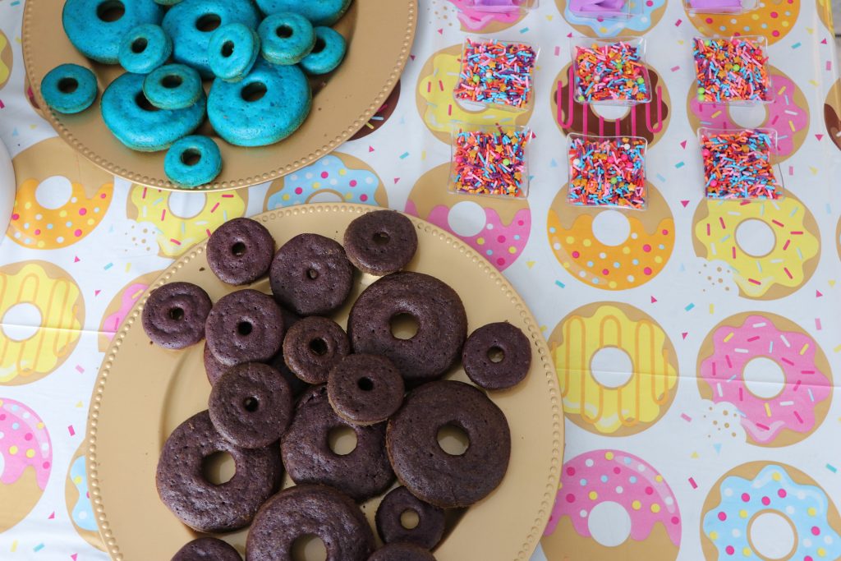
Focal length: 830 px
[INFO] range the blue donut located at (263, 108) to the square plastic container located at (494, 80): 19.1 centimetres
[INFO] the square plastic container located at (494, 80) width estimate: 5.8 centimetres
[INFO] width of the blue donut located at (263, 108) in scene: 8.2 centimetres
